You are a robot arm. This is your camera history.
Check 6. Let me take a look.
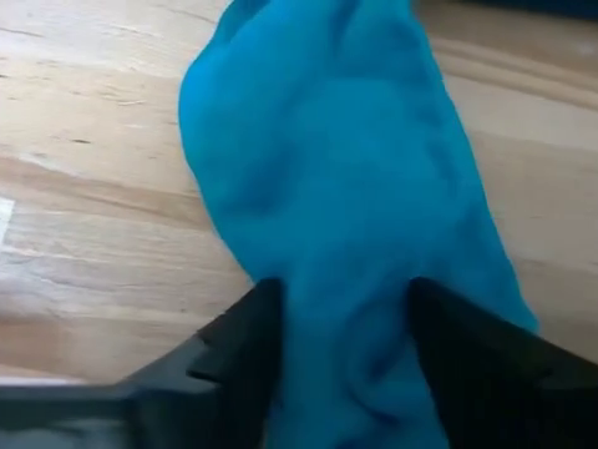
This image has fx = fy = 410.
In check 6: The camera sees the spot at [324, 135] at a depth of 11 centimetres.
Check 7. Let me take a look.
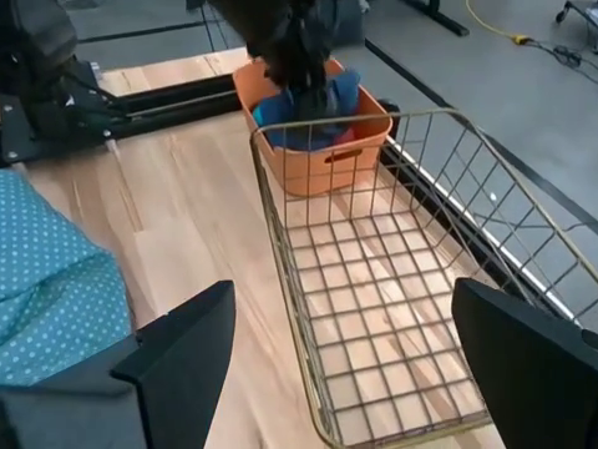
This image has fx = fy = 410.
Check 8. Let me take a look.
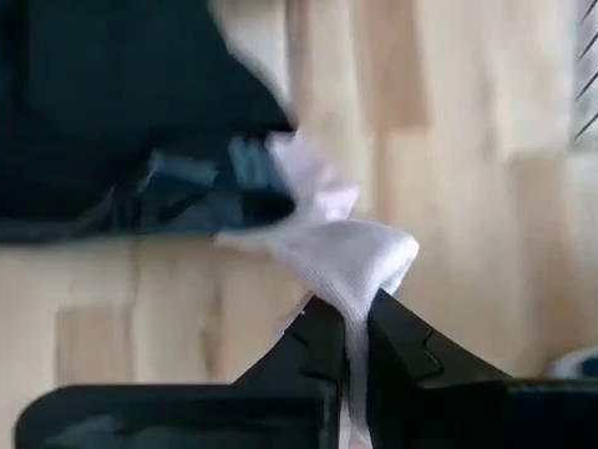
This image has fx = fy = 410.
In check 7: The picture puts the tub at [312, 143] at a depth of 45 centimetres.
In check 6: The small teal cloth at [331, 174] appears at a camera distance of 11 centimetres.
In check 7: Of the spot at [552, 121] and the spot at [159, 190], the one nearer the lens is the spot at [159, 190].
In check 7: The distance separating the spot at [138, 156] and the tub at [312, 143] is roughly 24 centimetres.
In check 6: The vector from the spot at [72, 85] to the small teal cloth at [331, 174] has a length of 8 centimetres.
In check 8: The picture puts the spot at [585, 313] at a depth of 23 centimetres.
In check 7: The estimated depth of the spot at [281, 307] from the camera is 40 centimetres.
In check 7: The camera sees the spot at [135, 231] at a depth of 45 centimetres.
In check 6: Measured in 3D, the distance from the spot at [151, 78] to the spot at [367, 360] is 10 centimetres.
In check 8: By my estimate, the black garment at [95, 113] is 17 centimetres from the camera.
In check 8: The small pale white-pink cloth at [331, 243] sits 11 centimetres from the camera.
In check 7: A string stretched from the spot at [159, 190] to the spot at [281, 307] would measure 22 centimetres.
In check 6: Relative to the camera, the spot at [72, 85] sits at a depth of 12 centimetres.
